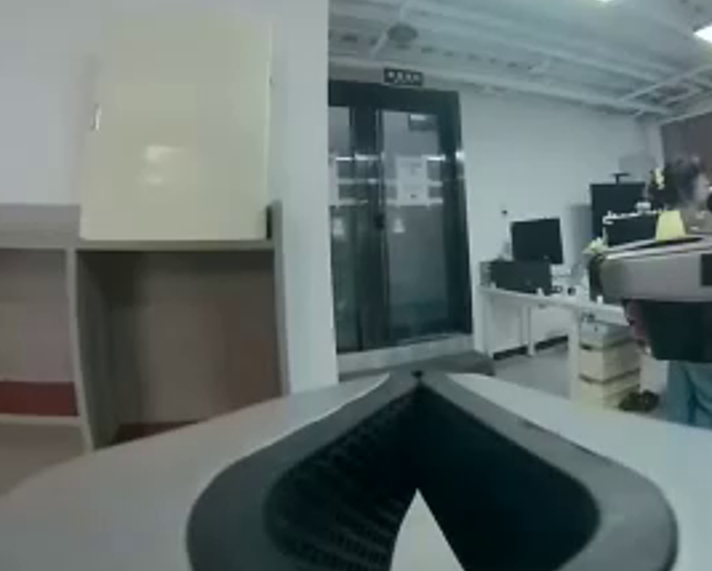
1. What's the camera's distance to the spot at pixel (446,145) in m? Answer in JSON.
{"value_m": 3.61}
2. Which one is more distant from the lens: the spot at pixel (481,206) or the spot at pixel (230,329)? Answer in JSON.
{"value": "spot at pixel (481,206)"}
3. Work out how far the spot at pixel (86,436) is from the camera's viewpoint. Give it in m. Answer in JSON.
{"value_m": 0.48}
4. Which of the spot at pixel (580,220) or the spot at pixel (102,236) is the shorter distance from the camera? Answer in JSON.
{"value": "spot at pixel (102,236)"}
